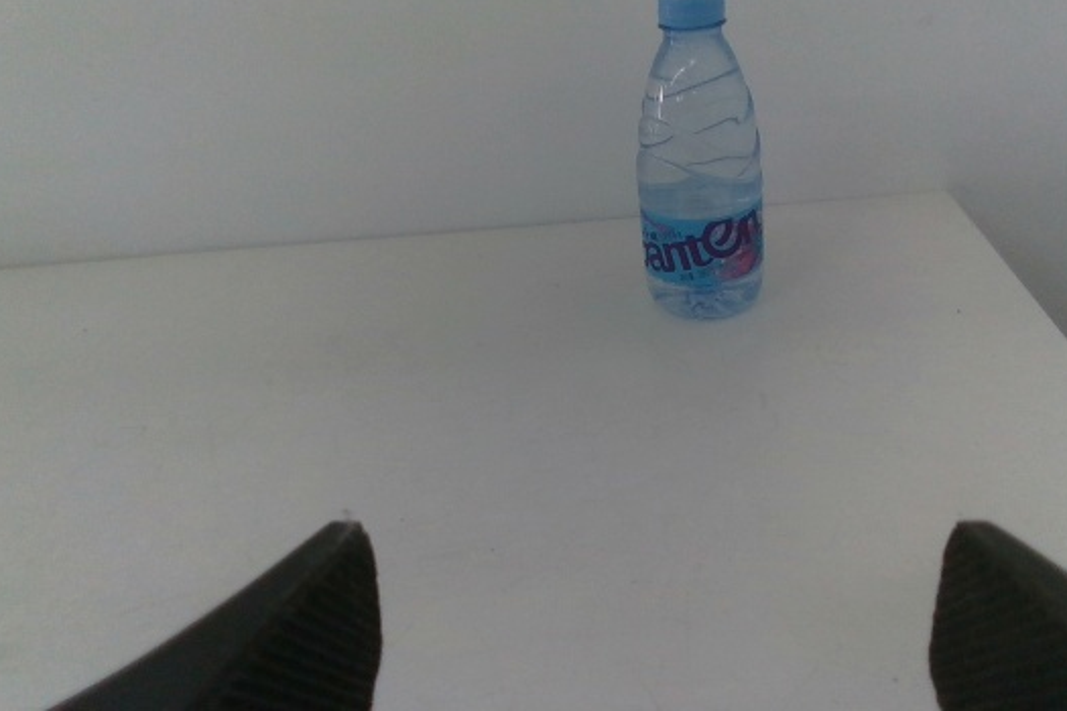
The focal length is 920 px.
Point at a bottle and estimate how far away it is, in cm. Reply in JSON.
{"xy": [700, 141], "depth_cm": 44.6}
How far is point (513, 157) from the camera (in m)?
0.614
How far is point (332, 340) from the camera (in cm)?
51.8
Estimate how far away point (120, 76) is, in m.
0.585
